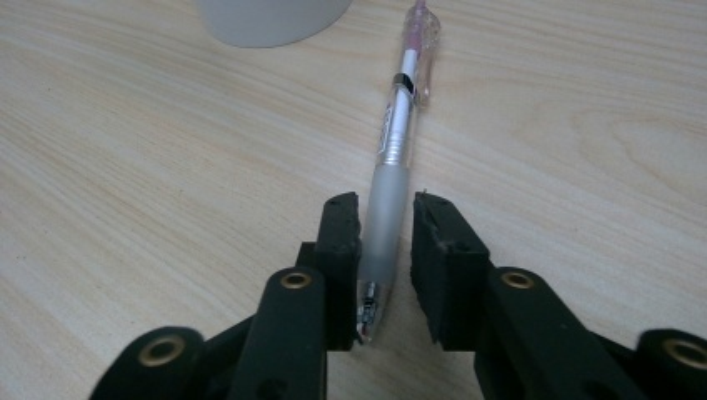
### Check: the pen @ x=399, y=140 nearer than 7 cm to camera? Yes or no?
No.

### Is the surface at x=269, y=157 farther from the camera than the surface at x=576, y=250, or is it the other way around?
I think the surface at x=269, y=157.

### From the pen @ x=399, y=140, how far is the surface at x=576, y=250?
The distance is about 6 cm.

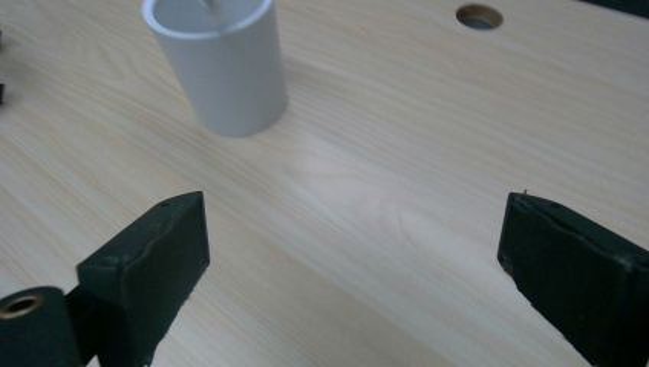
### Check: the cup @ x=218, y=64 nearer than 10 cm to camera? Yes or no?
No.

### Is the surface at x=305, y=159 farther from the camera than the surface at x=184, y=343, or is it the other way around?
I think the surface at x=305, y=159.

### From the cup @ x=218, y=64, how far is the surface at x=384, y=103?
The distance is about 15 cm.

